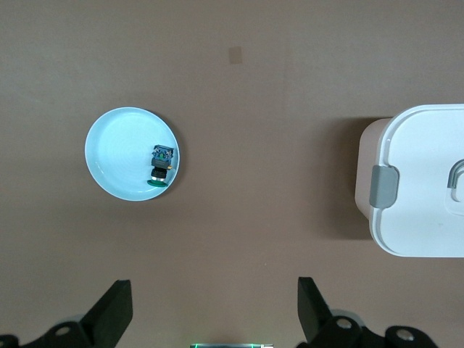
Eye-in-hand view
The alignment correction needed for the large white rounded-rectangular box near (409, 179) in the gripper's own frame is 0.27 m to the right and 0.04 m up.
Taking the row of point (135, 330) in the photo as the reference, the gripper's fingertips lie above it.
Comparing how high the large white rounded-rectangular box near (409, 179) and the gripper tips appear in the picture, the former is higher.
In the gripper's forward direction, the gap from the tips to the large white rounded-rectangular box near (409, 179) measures 0.25 m.
